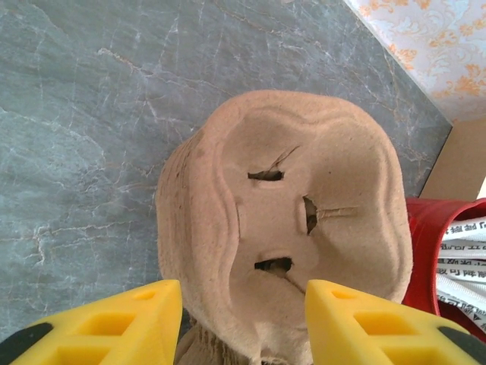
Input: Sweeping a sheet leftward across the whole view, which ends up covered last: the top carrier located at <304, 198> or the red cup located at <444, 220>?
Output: The top carrier
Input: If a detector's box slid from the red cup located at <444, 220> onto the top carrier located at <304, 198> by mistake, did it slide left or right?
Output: Left
